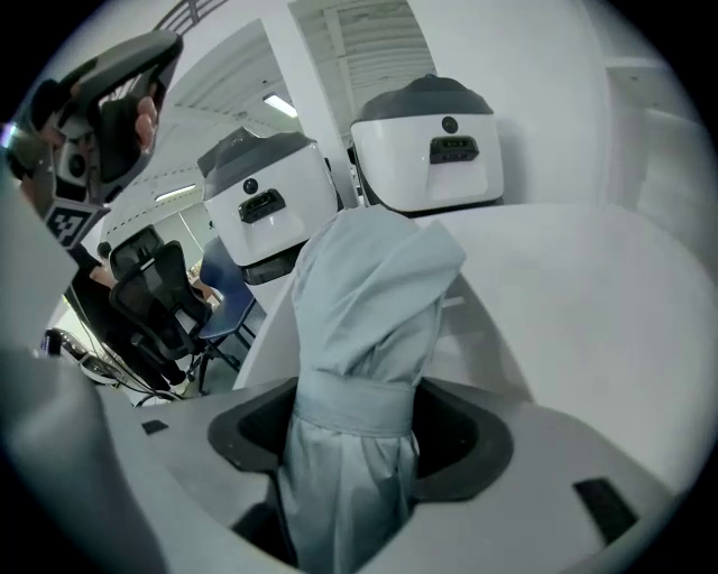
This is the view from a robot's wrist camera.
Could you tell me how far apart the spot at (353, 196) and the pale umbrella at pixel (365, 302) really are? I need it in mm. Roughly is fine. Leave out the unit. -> 1188
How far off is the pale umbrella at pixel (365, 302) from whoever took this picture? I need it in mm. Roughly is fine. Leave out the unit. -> 78
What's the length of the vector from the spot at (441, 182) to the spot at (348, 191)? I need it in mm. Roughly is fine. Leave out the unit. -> 770
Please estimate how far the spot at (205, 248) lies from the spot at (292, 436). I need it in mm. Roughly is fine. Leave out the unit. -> 1338
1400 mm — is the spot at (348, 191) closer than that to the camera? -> Yes
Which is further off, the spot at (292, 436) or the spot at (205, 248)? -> spot at (205, 248)
